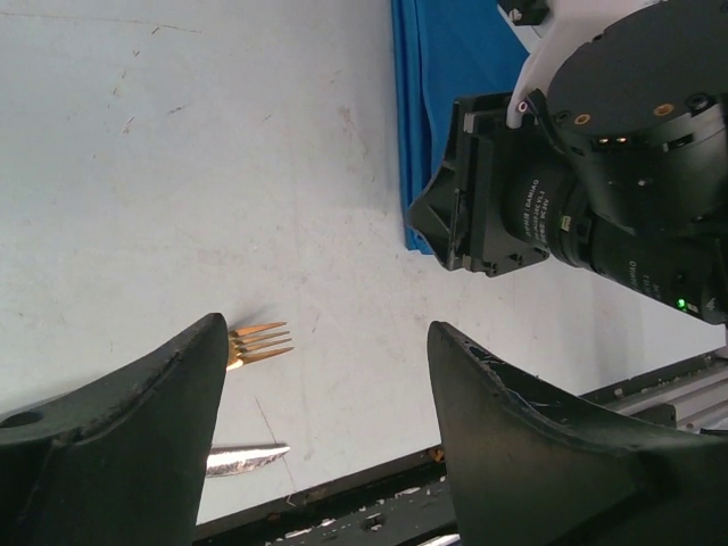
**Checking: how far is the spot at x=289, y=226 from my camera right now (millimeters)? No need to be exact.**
336 millimeters

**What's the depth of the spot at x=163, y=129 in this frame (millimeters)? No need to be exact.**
288 millimeters

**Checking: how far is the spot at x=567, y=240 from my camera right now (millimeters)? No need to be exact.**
235 millimeters

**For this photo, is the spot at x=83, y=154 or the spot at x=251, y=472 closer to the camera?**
The spot at x=83, y=154

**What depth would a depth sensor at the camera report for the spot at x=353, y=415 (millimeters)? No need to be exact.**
365 millimeters

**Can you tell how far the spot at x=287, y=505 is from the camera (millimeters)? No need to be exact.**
335 millimeters

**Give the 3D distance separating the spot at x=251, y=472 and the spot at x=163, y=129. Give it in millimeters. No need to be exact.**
228 millimeters

